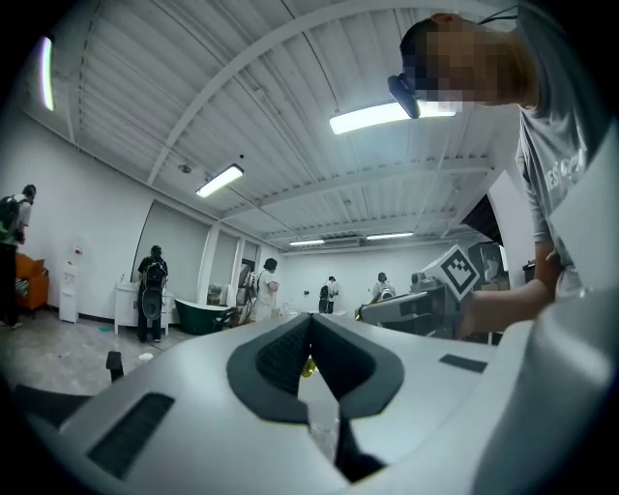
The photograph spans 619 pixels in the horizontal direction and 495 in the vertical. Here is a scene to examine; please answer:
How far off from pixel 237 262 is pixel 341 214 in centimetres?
327.5

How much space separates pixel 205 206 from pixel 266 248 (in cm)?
232.9

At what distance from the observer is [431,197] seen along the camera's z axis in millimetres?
2321

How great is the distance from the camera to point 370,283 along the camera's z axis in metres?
4.094

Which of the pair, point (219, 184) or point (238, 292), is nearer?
point (219, 184)

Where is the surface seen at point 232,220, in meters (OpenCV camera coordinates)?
(-2.159, -0.705, 3.794)

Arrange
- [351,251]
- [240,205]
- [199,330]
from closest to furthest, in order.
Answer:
[199,330]
[240,205]
[351,251]

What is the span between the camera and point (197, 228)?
3150 mm

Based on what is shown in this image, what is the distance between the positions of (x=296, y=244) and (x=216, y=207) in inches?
97.37

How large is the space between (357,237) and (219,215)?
382.1cm

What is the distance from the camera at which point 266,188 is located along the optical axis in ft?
8.326

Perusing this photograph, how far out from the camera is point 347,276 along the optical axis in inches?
172.10

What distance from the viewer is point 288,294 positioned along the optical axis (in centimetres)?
492.9

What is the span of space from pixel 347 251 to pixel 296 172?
9.877 feet

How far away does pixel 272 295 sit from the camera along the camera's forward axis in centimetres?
225.5

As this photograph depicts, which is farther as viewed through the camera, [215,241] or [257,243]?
[257,243]

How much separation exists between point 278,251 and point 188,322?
135.07 inches

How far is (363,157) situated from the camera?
5.756 feet

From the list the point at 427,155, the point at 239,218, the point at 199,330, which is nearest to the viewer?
the point at 427,155

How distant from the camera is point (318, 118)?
128.6 cm

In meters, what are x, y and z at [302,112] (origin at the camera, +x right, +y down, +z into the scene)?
(-0.078, -1.419, 1.231)

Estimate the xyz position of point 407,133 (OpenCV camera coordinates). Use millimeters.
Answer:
(1161, -1332, 1282)

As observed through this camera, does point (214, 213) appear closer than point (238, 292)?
Yes
